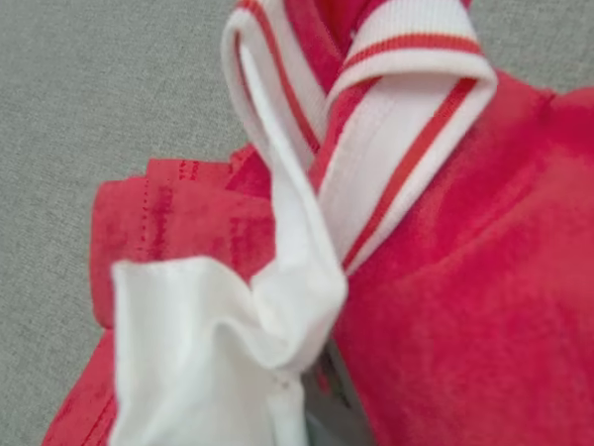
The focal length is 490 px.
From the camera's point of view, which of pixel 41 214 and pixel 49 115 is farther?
pixel 49 115

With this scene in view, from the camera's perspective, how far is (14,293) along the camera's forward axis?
0.194 m

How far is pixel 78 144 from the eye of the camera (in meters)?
0.215

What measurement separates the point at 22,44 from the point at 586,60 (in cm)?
26.4

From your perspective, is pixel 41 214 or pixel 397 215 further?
pixel 41 214

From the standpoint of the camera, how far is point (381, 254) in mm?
129

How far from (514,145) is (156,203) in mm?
103

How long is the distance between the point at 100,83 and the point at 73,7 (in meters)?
0.070

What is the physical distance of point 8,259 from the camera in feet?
0.665

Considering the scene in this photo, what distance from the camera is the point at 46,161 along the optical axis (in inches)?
8.59

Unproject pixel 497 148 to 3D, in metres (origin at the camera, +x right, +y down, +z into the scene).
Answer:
(0.052, -0.019, 0.134)

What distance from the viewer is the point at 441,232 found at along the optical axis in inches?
5.14

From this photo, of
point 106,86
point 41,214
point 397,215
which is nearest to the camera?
point 397,215

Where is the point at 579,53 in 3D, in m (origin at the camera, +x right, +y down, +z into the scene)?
(0.085, -0.051, 0.158)

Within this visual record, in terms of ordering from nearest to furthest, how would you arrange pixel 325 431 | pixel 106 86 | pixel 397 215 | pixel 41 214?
pixel 325 431 → pixel 397 215 → pixel 41 214 → pixel 106 86

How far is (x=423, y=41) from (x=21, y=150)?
0.197 meters

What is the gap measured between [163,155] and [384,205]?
10.6 centimetres

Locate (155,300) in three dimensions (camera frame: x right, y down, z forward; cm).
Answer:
(-2.0, 1.1, 6.9)

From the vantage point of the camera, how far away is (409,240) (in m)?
0.129

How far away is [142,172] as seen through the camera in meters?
0.193

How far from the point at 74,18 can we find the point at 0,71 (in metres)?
0.050

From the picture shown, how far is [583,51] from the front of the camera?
0.158 meters
